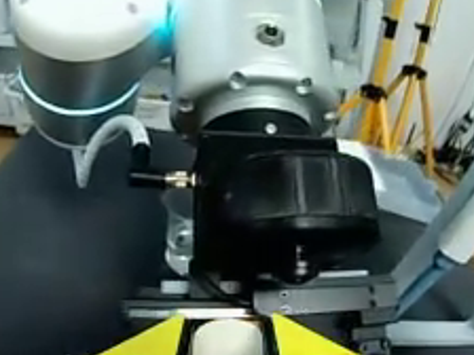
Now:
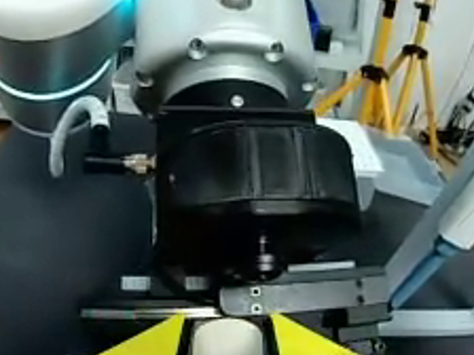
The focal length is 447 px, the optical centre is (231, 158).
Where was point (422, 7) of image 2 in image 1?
[422, 28]
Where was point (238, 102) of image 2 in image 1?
[271, 129]
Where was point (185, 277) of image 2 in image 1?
[221, 282]
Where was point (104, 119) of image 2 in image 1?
[144, 138]
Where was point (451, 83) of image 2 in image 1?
[449, 103]
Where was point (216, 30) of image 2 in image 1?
[253, 64]
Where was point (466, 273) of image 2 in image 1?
[461, 287]
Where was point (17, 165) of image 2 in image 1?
[33, 174]
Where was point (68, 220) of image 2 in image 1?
[83, 229]
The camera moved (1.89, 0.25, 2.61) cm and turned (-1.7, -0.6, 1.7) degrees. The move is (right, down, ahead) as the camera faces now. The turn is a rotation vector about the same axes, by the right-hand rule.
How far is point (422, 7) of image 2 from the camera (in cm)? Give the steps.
In image 1: (422, 28)
Lens distortion: too large to triangulate
Depth by eye ~ 173.0 cm
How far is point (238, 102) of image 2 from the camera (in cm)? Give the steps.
In image 1: (271, 129)
Lens distortion: small
Corrected for the turn = (271, 129) rotated by (1.7, 0.6, -1.7) degrees = (275, 114)
Disparity in x = 275 - 238 = 37 px
Pixels from centre = 275 - 231 = 44 px
Depth = (focal length * move right - pixels from centre * move ahead) / disparity = (447 * 1.89 - 44 * 2.61) / 37 = (844.83 - 114.84) / 37 = 729.99 / 37 = 19.7 cm
